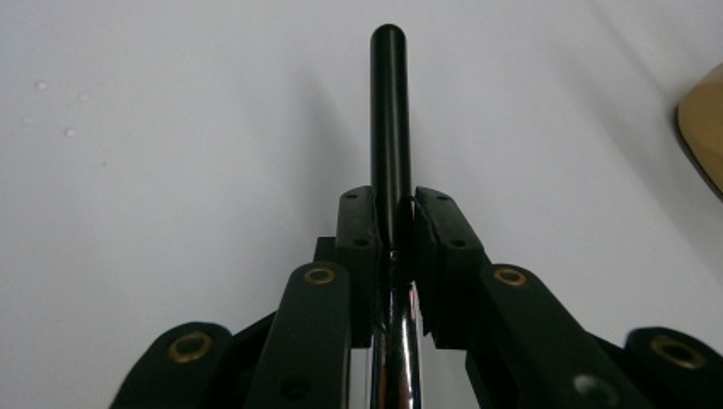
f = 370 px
[request] How much length does the slim black pen-like rod near <389, 104> have? Round it. Reply in plain English.
[reply] It's about 0.06 m long.
[request] the depth at the slim black pen-like rod near <389, 104>? Round it. Reply in plain English.
[reply] That's 0.10 m.
